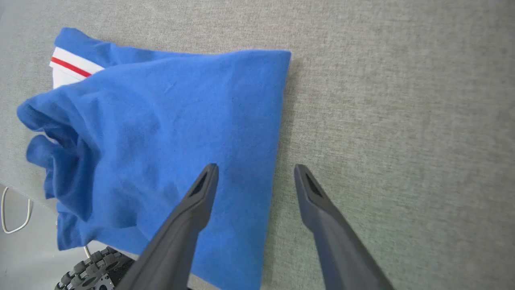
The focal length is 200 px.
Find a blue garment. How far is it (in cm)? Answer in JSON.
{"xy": [174, 112], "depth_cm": 13.7}
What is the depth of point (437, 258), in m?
0.106
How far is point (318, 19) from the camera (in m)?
0.136
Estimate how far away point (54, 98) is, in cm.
15.6
